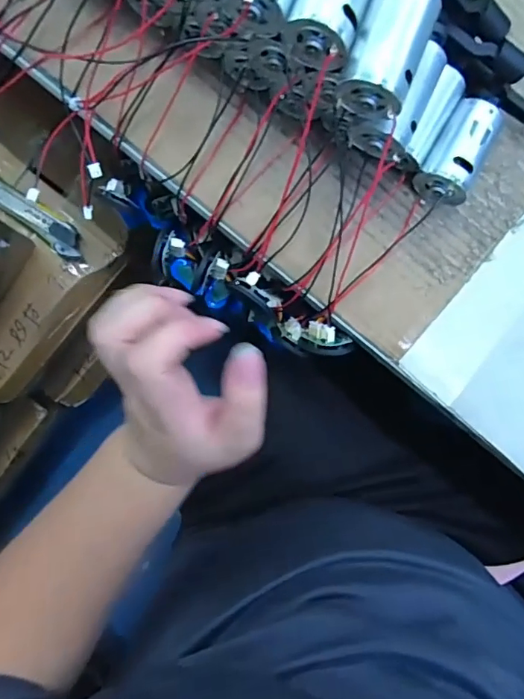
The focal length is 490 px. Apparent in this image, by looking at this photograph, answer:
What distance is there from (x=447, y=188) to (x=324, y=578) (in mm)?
255

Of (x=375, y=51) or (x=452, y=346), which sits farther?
(x=452, y=346)

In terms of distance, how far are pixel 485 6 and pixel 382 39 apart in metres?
0.081

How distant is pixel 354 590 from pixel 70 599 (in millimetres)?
172

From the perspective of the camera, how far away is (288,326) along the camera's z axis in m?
0.366

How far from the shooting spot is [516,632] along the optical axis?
0.332 metres

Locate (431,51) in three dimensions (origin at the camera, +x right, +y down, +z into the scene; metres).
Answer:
(0.095, -0.167, 0.265)

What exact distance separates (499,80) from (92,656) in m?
0.433

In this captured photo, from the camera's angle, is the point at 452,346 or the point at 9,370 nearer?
the point at 452,346

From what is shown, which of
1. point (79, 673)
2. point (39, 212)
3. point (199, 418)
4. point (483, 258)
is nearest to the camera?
point (199, 418)

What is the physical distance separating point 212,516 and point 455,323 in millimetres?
282

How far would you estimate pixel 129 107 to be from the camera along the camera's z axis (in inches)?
11.67

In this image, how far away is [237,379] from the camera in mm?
254

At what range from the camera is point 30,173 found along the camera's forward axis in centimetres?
55.8

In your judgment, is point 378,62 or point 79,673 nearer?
point 378,62

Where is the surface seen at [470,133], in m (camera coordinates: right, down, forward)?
(0.128, -0.133, 0.296)

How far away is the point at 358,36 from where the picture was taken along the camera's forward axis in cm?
23.8

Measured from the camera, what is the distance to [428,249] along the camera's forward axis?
0.331 meters

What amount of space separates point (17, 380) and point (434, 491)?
0.470 m

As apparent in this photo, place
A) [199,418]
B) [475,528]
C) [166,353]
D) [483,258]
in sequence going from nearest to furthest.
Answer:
[166,353] → [199,418] → [483,258] → [475,528]

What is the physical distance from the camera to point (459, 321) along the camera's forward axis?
335mm

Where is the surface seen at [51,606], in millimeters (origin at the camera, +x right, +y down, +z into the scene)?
(-126, 152, 307)

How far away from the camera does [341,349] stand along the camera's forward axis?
33.8 cm
